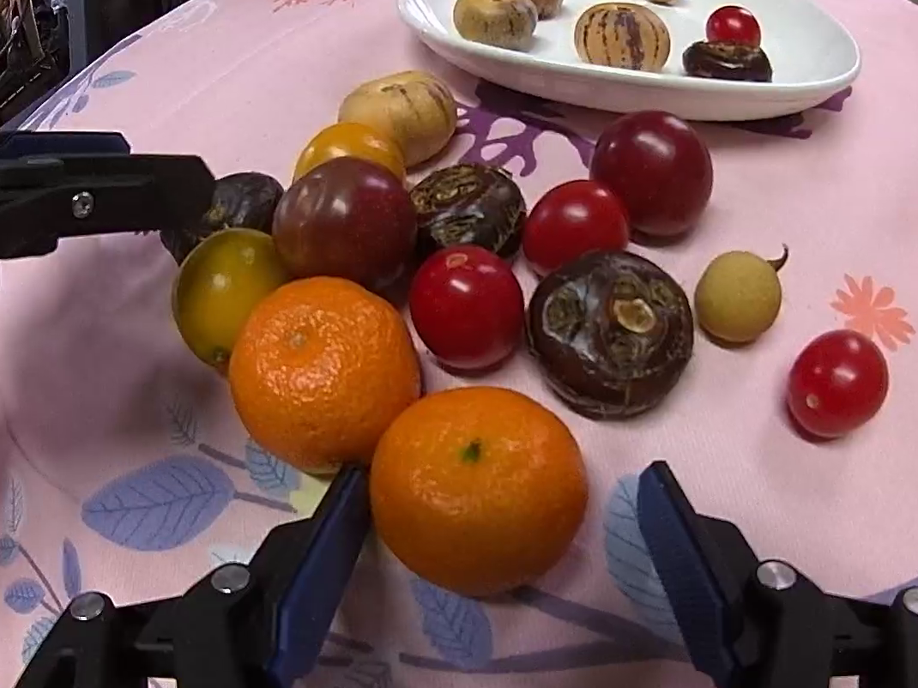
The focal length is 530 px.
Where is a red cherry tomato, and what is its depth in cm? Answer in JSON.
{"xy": [837, 384], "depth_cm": 11.3}
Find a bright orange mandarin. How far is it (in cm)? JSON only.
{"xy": [475, 481], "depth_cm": 9.2}
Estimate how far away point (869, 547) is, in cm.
10.7
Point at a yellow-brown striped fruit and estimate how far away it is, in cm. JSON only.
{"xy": [623, 36], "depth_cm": 19.0}
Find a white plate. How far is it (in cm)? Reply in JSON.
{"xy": [813, 55], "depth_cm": 22.8}
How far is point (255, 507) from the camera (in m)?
0.124
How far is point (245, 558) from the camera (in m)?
0.116
